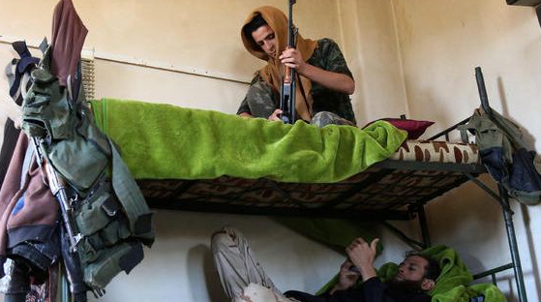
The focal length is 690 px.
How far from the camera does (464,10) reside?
3308mm

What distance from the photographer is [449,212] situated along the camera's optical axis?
10.7 ft

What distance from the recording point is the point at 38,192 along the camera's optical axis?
1.90 m

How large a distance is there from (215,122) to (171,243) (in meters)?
0.76

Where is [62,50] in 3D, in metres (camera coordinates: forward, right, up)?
(1.97, -0.59, 0.28)

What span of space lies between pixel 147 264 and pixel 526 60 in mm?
1791

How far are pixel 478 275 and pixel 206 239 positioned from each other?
1.17 meters

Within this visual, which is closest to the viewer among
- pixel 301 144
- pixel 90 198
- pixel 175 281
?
pixel 90 198

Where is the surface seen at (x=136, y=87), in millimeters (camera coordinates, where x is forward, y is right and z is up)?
(2931, -564, 267)

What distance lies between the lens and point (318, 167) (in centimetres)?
230

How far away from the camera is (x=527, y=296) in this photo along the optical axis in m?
2.83

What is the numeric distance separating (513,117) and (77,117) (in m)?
1.91

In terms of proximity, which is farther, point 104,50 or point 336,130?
point 104,50

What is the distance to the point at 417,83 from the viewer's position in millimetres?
3541

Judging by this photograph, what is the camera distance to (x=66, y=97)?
188 centimetres

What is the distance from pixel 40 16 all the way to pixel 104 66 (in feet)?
1.06

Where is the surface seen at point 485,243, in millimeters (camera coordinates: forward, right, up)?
(3042, 944, -406)

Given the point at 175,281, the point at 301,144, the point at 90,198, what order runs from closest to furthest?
the point at 90,198, the point at 301,144, the point at 175,281

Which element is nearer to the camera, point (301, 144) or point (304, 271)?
point (301, 144)

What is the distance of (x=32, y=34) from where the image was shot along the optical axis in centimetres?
281

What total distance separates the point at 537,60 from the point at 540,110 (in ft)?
0.71

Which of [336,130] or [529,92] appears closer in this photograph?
[336,130]

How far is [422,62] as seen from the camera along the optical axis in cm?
352
